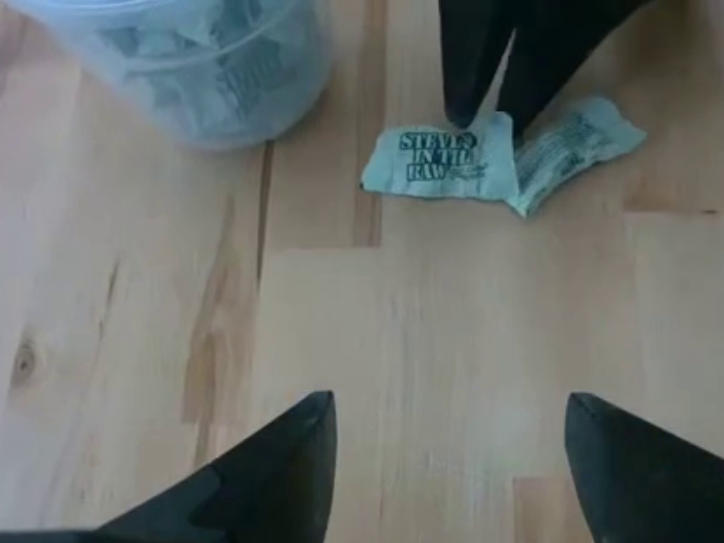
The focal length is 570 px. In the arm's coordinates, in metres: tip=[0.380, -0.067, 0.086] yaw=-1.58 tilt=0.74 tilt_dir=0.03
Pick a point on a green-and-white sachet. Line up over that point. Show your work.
Green-and-white sachet: at (592, 136)
Where the gripper would land: (442, 474)
Offset right in the picture: about 0.060 m
Offset up in the picture: about 0.121 m
Picture right, in the arm's axes = (cos(yaw), sin(yaw)) = (cos(-1.58), sin(-1.58)) = (-0.009, -1.000)
Picture up, in the arm's axes = (-sin(yaw), cos(yaw)) = (1.000, -0.009)
Move = offset right * picture right + offset up * picture up = 0.060 * (-0.009, -1.000) + 0.121 * (1.000, -0.009) = (0.120, -0.061) m
New position = tip + move = (0.380, -0.067) + (0.120, -0.061) = (0.500, -0.128) m
Distance to move = sqrt(0.120^2 + (-0.061)^2) = 0.135 m
Lined up to begin with (within 0.02 m)? 0.135 >= 0.02, so no
